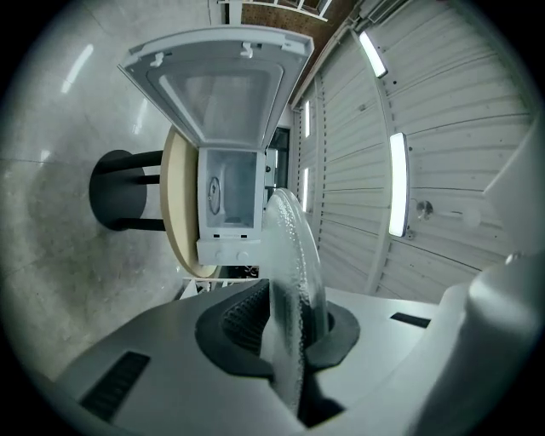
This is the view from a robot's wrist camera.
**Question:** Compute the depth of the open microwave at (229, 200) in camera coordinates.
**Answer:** That's 492 millimetres.

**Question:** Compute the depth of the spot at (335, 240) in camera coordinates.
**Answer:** That's 2907 millimetres.

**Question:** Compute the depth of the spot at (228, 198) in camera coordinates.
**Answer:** That's 491 millimetres.

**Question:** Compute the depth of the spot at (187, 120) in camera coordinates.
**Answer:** That's 229 millimetres.

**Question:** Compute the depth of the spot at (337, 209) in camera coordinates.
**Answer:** That's 2876 millimetres.

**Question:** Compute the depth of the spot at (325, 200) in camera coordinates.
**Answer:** That's 3358 millimetres.

